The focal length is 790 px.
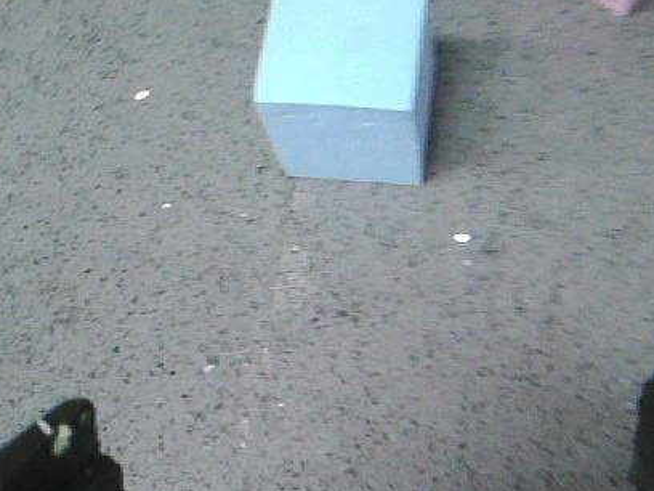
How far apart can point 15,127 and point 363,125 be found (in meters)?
0.177

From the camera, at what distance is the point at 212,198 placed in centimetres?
34.2

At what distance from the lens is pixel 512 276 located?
30.8cm

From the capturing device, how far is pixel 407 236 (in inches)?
12.67

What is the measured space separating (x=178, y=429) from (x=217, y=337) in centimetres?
3.8

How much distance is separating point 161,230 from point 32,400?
0.084m

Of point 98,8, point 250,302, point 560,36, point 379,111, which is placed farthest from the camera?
point 98,8

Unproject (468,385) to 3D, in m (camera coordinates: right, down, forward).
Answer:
(0.053, 0.053, 0.296)

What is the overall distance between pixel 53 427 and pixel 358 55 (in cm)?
21.0

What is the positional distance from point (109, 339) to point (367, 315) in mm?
106

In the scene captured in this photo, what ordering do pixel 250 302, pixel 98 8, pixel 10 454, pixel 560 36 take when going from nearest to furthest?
pixel 10 454 → pixel 250 302 → pixel 560 36 → pixel 98 8

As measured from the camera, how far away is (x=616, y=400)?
0.285 m

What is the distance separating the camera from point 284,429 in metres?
0.302

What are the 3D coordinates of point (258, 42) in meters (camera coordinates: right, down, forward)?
(-0.032, -0.095, 0.369)

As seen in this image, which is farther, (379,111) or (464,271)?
(464,271)

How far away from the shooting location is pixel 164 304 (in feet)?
1.076

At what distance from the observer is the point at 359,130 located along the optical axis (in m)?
0.294

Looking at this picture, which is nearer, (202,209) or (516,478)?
(516,478)

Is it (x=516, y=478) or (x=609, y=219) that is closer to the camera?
(x=516, y=478)

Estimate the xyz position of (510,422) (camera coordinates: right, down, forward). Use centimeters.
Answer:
(6.7, 6.5, 28.8)

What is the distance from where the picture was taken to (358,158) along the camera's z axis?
31.4 cm

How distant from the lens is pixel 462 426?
291 mm

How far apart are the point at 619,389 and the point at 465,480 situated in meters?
0.065
